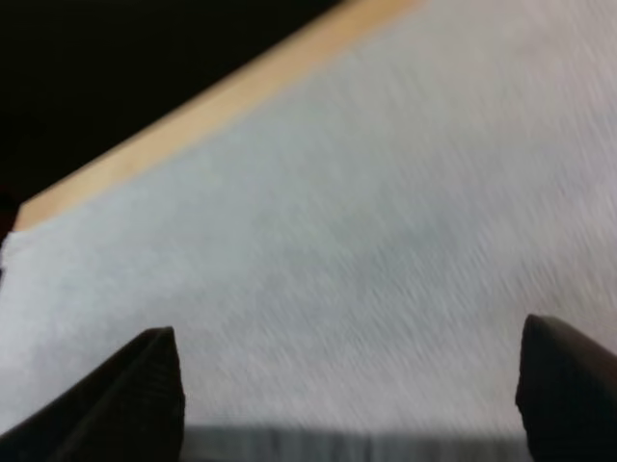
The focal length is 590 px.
Question: Which object lies further away from the lens, the point at [101, 227] or the point at [470, 37]?
Answer: the point at [101, 227]

Question: How far off is the point at [289, 324] from whoever took this picture? Roughly is fine.
Answer: approximately 13 inches

Question: Which one's nearer, the point at [69, 342] or the point at [503, 410]?
Answer: the point at [503, 410]

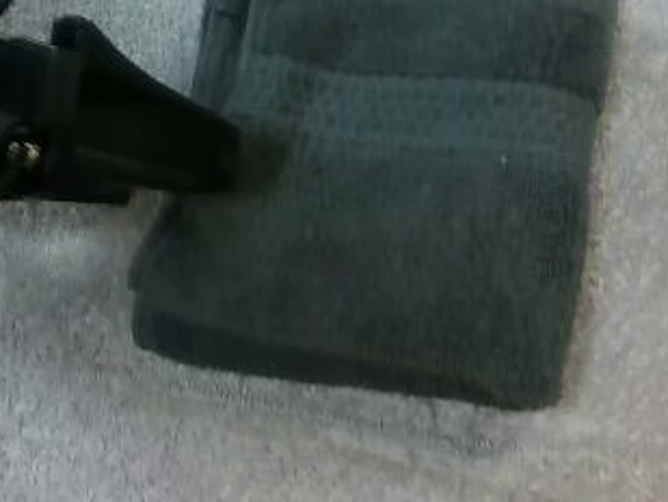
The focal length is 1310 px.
Question: How far off is the point at [630, 371] from whoever took this picture? Roughly is fine.
Answer: approximately 17 inches

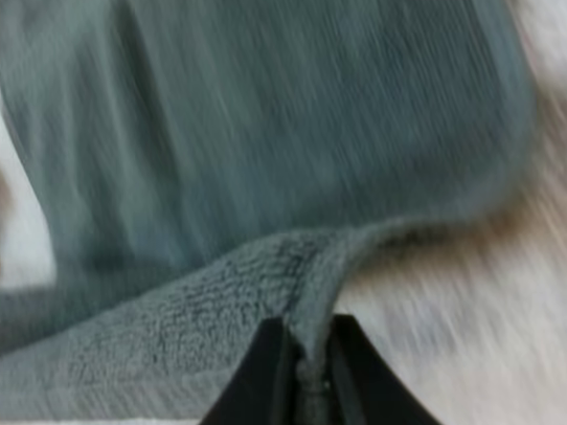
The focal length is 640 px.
Question: How far off is the point at [71, 203] from whoever took this picture? Roughly is fine.
Answer: approximately 13 inches

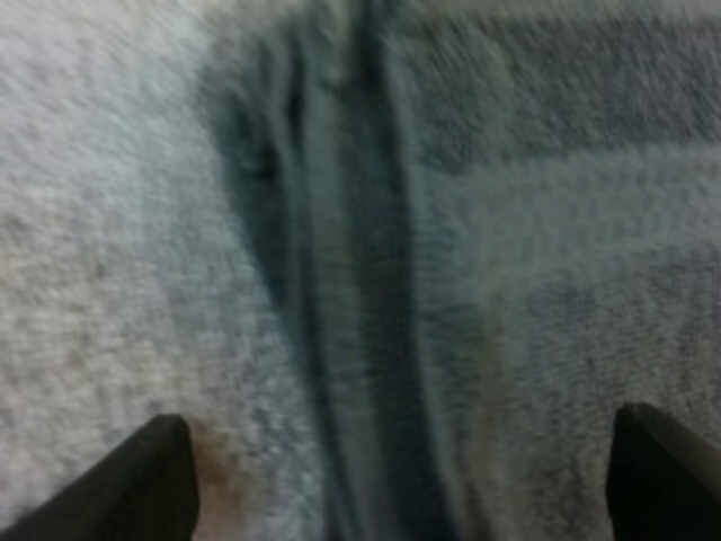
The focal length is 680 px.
Question: How far off is the point at [282, 307] from whoever took this picture? Roughly is fine.
Answer: approximately 4 inches

